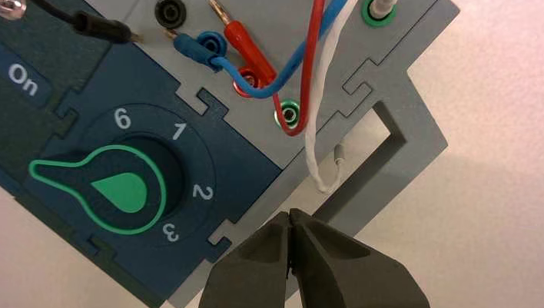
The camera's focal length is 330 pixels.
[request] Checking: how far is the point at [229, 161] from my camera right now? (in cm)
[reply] 15.6 centimeters
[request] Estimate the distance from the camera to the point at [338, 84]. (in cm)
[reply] 14.4 centimeters
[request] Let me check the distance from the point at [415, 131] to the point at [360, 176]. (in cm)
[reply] 3.1 centimeters
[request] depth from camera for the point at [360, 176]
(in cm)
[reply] 15.6 centimeters
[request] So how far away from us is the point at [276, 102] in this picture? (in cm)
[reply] 14.5 centimeters
